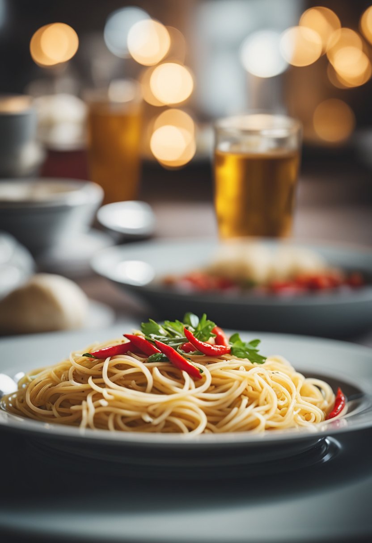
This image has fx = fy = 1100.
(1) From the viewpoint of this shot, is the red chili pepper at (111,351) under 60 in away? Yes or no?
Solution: yes
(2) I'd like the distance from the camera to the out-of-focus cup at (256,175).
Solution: 41.4 in
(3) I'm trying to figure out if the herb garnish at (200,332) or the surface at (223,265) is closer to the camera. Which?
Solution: the herb garnish at (200,332)
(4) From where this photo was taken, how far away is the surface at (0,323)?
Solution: 37.7 in
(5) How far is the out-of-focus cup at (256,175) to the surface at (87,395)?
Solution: 16.1 in
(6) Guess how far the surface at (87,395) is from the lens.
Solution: 27.7 in
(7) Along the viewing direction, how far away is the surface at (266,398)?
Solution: 28.2 in
